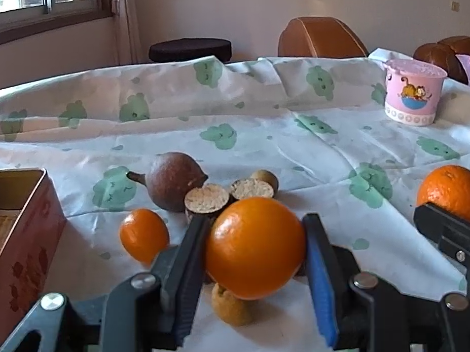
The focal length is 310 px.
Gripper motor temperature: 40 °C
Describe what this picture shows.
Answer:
A dark gripper holds an orange fruit over a table covered with a white cloth with a green pattern, with other fruit, a pink cup and an open box around it.
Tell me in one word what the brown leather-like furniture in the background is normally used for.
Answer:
Sitting
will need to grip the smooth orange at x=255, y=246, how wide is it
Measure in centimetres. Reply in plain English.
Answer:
Something like 3.3 centimeters.
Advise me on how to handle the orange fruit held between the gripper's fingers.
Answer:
Hold it firmly enough that it doesn't slip, but gently enough not to bruise or squash it.
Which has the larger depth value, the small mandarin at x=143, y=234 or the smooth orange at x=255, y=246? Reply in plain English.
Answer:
The small mandarin is deeper.
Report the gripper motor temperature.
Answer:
The gripper motor temperature is 40 °C.
